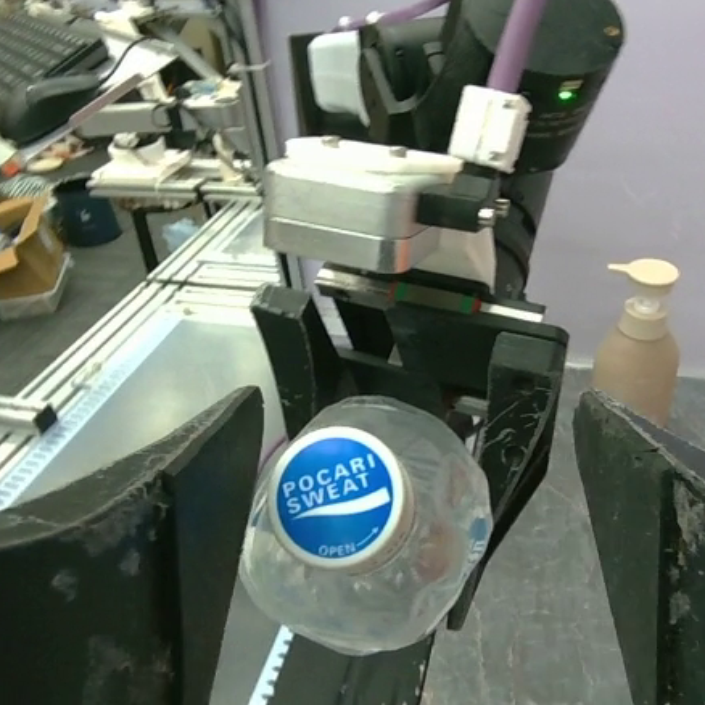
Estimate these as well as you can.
Question: How much jaw opening does the blue cap require (centimeters)? Just the number.
Answer: 2.9

Question: What is the distance between the camera and the blue cap (centimeters)? Just the number.
Answer: 13.4

Question: Range to the bottle at (639,353) (centimeters)? Just the number.
Answer: 62.2

